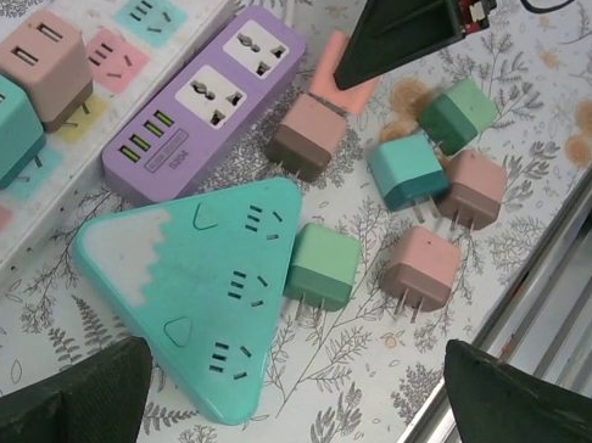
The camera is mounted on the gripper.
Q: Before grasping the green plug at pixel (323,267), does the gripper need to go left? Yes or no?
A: No.
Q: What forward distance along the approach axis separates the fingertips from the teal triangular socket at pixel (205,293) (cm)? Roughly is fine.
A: About 8cm.
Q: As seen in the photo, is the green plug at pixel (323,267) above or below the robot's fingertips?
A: Above.
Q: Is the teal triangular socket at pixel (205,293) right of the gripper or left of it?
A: Left.
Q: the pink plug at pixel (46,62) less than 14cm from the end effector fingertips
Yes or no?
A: No.
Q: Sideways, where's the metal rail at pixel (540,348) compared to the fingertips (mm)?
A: Right: 185mm.
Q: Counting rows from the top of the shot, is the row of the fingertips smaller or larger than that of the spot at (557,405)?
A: Smaller.
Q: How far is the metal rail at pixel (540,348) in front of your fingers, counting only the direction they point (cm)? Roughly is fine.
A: About 12cm.
